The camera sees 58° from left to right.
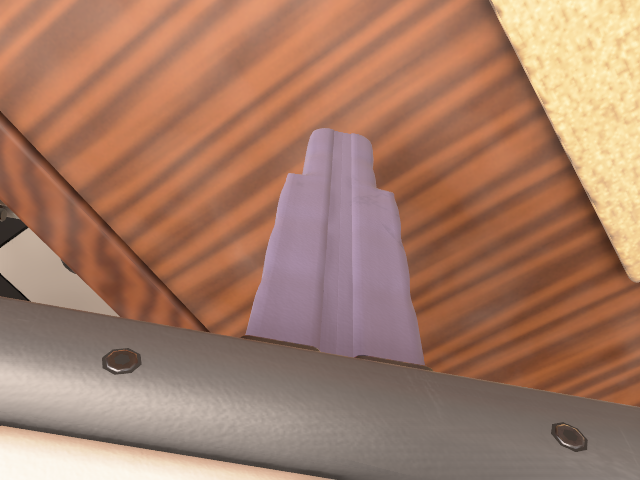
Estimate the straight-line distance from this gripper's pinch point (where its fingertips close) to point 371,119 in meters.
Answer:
0.07

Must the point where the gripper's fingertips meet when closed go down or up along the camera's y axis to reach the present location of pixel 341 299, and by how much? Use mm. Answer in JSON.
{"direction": "down", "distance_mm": 39}

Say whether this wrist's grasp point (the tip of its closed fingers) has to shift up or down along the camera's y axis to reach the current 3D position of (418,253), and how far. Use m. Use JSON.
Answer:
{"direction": "down", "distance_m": 0.035}

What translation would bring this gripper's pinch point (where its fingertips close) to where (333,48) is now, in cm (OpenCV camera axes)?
(0.0, -5.6, 4.5)

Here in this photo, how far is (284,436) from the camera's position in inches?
2.62

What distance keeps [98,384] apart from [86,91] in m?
0.23

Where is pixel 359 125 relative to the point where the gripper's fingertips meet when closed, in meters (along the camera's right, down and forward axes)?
(0.013, -0.026, 0.061)

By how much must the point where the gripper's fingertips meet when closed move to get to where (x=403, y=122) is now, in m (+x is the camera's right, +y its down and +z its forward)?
(0.033, -0.027, 0.059)

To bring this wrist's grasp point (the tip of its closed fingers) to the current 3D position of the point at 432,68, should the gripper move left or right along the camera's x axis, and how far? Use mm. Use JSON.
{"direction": "right", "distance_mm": 44}

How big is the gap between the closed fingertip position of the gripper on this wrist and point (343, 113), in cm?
6.6

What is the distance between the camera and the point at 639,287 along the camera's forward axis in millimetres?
304

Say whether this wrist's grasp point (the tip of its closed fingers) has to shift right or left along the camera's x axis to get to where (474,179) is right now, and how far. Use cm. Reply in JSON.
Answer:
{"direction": "right", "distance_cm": 6.9}

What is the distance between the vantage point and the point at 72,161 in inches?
11.11

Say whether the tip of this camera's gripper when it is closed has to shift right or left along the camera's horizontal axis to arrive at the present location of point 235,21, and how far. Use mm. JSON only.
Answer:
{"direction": "left", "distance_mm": 42}

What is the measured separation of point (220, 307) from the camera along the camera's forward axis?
0.32m

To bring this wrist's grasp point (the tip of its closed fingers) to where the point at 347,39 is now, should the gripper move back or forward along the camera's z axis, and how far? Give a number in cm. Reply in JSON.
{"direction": "forward", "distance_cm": 4.2}

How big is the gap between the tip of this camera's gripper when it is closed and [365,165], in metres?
0.03

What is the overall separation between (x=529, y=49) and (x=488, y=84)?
25 mm

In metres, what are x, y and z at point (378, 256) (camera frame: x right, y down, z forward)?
(0.013, 0.004, 0.128)
